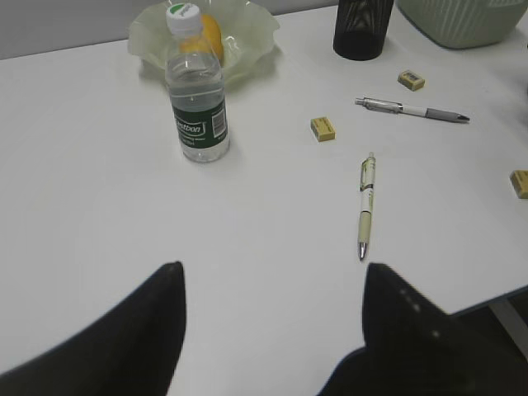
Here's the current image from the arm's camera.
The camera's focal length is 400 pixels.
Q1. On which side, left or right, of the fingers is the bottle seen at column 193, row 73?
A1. left

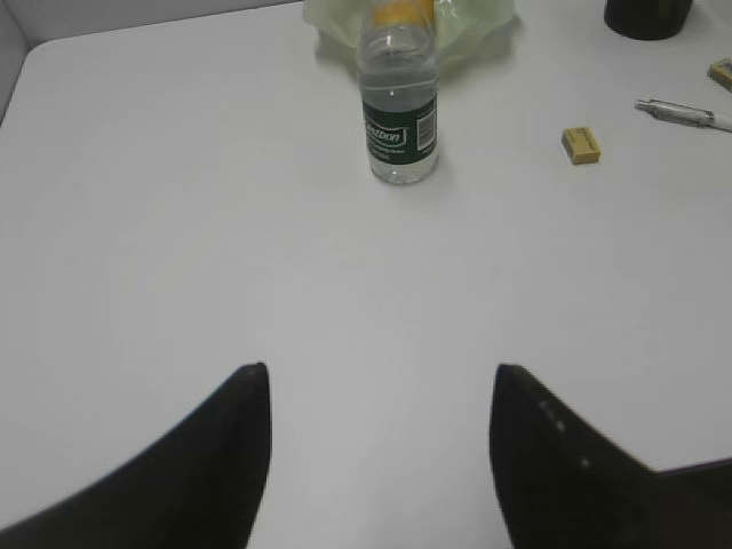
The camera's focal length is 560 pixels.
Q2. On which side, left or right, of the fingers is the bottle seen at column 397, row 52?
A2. right

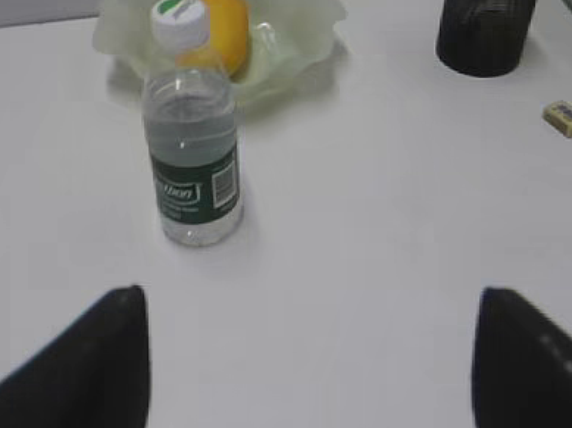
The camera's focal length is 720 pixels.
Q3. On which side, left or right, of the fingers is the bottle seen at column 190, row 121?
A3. left

